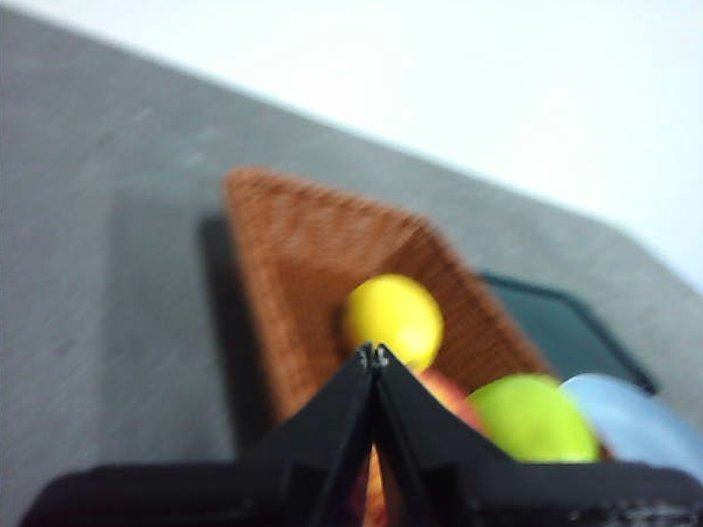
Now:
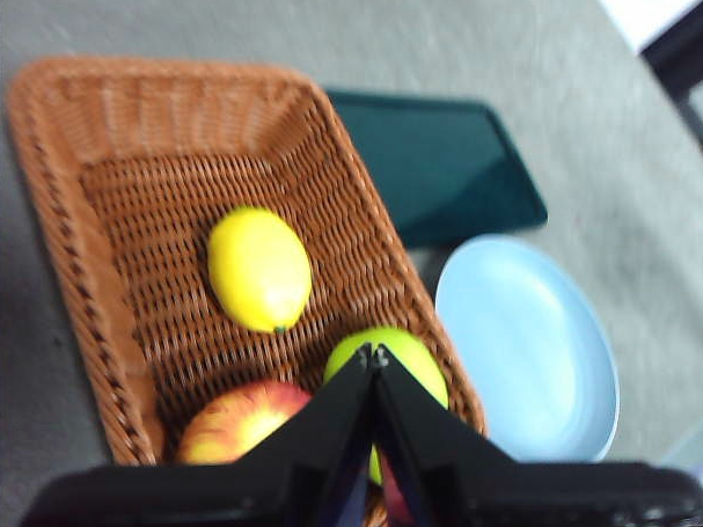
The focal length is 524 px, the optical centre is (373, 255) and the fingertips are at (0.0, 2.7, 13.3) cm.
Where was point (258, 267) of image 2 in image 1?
[394, 310]
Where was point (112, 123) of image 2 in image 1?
[278, 227]
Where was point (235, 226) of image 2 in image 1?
[373, 286]
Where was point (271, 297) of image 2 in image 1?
[405, 334]
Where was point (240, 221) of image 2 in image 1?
[376, 284]
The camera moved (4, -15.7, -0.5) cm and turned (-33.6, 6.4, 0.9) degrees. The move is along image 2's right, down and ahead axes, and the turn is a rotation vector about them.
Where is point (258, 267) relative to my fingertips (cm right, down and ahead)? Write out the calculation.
In image 1: (394, 310)
Lens distortion: small
Without the rotation = (394, 310) rotated by (33.6, -6.4, -0.9) degrees = (331, -20)
Shift in y = -20 - 267 = -287 px
Pixels from centre = -20 - 255 = -275 px
Depth = (focal length * move down - pixels from centre * move ahead) / shift = (524 * (-15.7) - (-275) * (-0.5)) / (-287) = (-8226.8 - 137.5) / (-287) = -8364.3 / (-287) = 29.1 cm
Right of the camera = (x - centre x) * depth / focal length = (258 - 373) * 29.1 / 524 = -6.4 cm
Down from the camera = (y - centre y) * depth / focal length = (267 - 255) * 29.1 / 524 = 0.7 cm
From the fingertips = (right, down, depth) - fingertips = (-6.4, 0.7, 29.1) - (0.0, 2.7, 13.3) = (-6.4, -2.0, 15.8) cm
If I closed now, would that point be between the fingertips? no
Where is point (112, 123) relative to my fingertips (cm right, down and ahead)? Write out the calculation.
In image 1: (278, 227)
Lens distortion: small
Without the rotation = (278, 227) rotated by (33.6, -6.4, -0.9) degrees = (179, -140)
Shift in y = -140 - 123 = -263 px
Pixels from centre = -140 - 255 = -395 px
Depth = (focal length * move down - pixels from centre * move ahead) / shift = (524 * (-15.7) - (-395) * (-0.5)) / (-263) = (-8226.8 - 197.5) / (-263) = -8424.3 / (-263) = 32.0 cm
Right of the camera ≈ -15.8 cm
Down from the camera ≈ -8.0 cm
From the fingertips = (right, down, depth) - fingertips = (-15.8, -8.0, 32.0) - (0.0, 2.7, 13.3) = (-15.8, -10.7, 18.7) cm
If I closed now, would that point be between the fingertips? no
